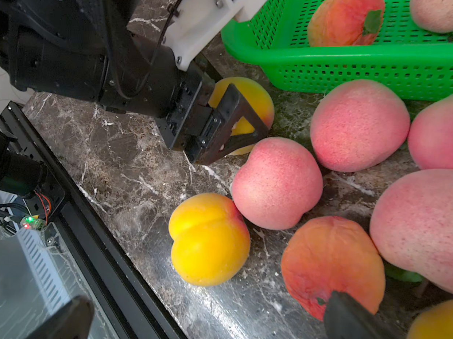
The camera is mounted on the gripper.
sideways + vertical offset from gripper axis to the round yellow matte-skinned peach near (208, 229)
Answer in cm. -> 0.4 cm to the left and 5.5 cm down
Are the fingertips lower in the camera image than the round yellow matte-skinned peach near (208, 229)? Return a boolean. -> True
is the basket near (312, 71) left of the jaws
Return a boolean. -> False
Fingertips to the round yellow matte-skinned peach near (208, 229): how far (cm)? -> 12.0 cm
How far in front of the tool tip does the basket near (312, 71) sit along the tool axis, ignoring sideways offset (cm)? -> 19.8 cm
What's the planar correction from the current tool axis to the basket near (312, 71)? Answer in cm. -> 10.0 cm to the right and 5.7 cm up
